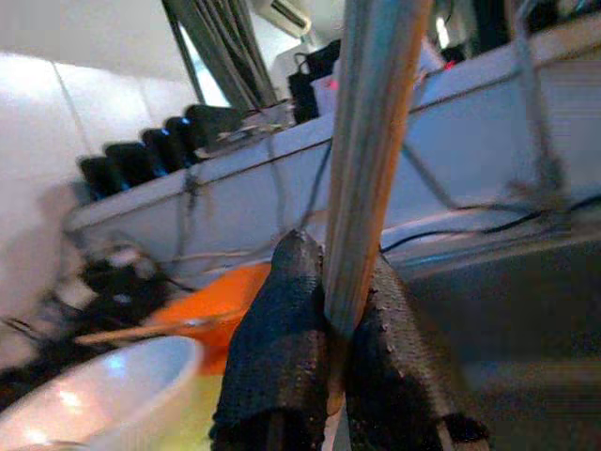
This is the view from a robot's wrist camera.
- closest to cam between the chopsticks near x=372, y=159 and the spot at pixel x=167, y=156?
- The chopsticks near x=372, y=159
- Camera distance of the spot at pixel x=377, y=209 (centimetres)? Roughly is fine. Say it as you would aloud.
- Six centimetres
- What distance separates the spot at pixel x=576, y=256 from the camera (centimetres)? Roughly is fine. Say it as you would aloud.
- Forty-two centimetres
